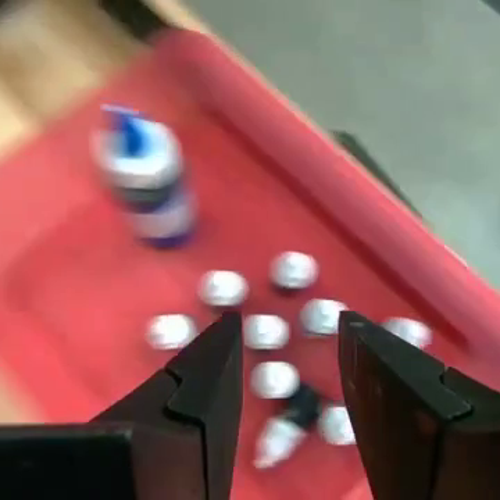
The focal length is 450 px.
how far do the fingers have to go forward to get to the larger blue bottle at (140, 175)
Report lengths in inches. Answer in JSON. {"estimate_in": 3.5}
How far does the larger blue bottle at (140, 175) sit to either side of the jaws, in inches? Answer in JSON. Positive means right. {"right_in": -2.2}
